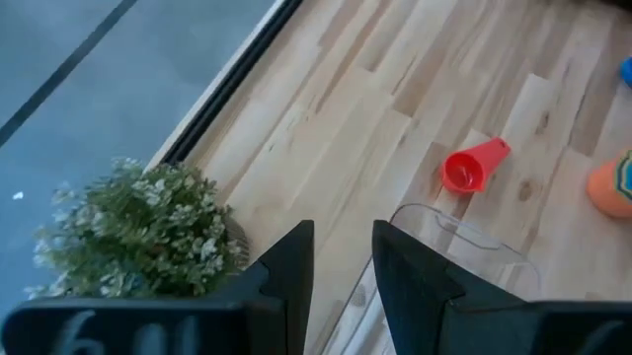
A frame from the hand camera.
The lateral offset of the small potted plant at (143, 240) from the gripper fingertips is 148 millimeters left.
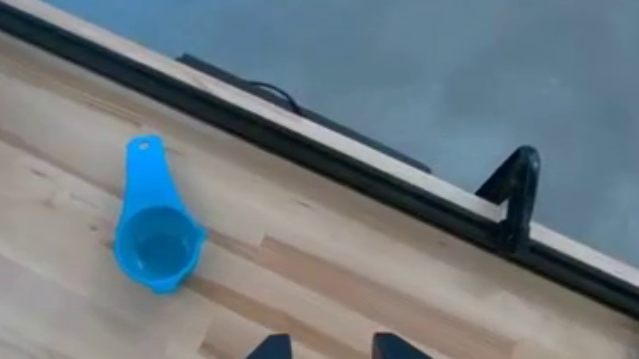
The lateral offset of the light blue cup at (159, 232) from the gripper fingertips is 113 millimeters left.
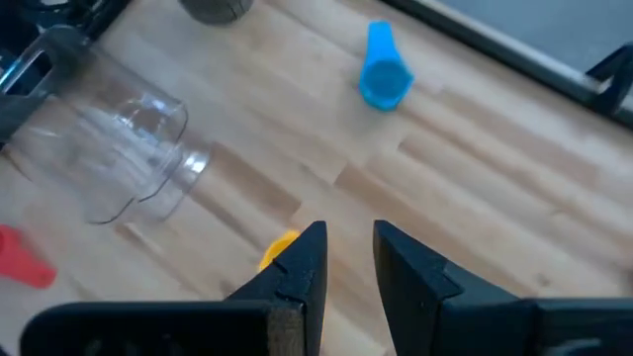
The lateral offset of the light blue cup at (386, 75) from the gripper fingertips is 76 millimeters right.
